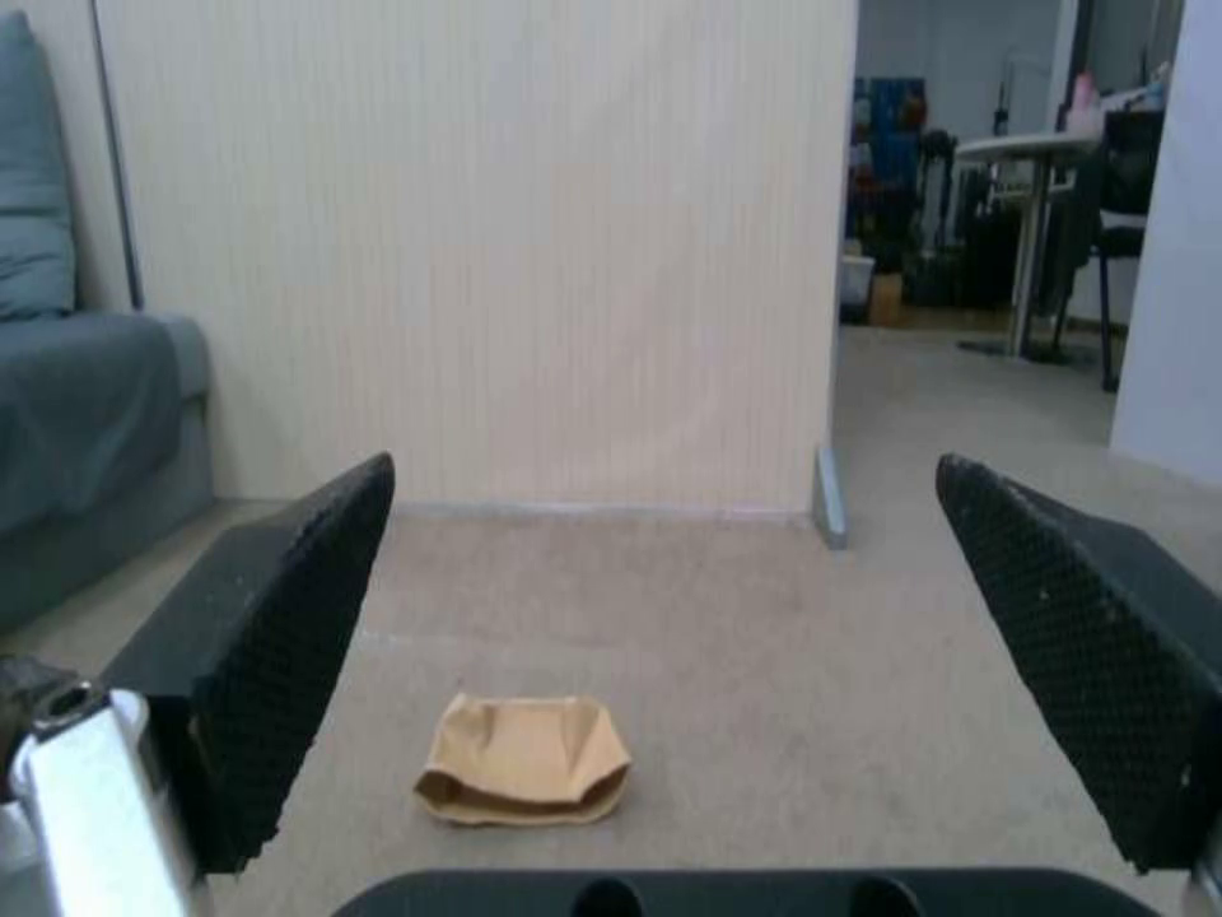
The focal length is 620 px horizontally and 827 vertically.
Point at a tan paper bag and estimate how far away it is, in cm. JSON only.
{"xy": [521, 762], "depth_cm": 56.7}
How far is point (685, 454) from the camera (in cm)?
121.9
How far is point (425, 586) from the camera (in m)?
0.959
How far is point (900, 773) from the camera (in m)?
0.608
